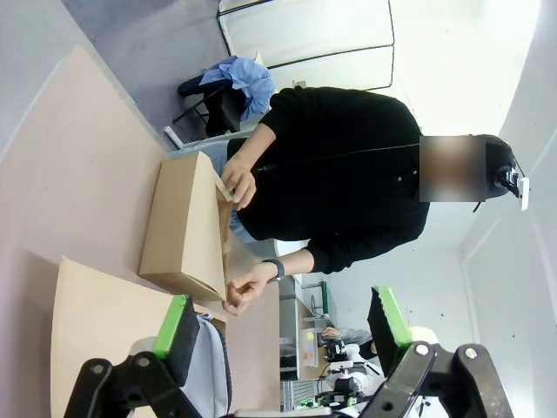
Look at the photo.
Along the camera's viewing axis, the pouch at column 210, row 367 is 0.443 m out.
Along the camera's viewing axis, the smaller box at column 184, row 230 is 0.490 m out.
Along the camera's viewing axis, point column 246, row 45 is 3.011 m out.
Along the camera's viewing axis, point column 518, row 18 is 1.830 m out.
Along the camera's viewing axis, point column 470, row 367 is 0.078 m out.
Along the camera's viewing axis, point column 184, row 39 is 2.188 m out.
